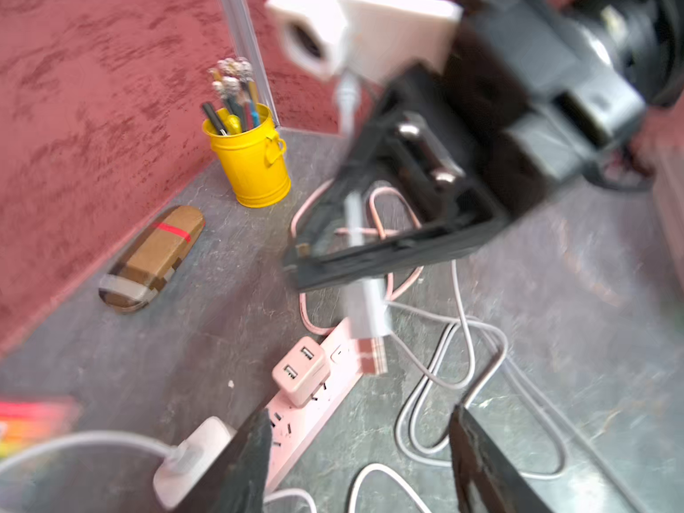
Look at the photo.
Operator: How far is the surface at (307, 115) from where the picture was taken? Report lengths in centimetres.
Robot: 68.7 cm from the camera.
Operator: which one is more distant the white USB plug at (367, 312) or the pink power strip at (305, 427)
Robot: The pink power strip.
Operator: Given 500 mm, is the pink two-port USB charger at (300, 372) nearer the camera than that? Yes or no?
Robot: yes
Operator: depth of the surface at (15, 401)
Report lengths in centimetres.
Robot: Roughly 31.9 cm from the viewpoint.
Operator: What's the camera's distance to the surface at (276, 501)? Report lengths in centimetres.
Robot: It's 25.0 cm away.
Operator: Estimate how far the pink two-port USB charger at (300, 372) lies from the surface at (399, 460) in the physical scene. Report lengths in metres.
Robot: Just about 0.114 m.
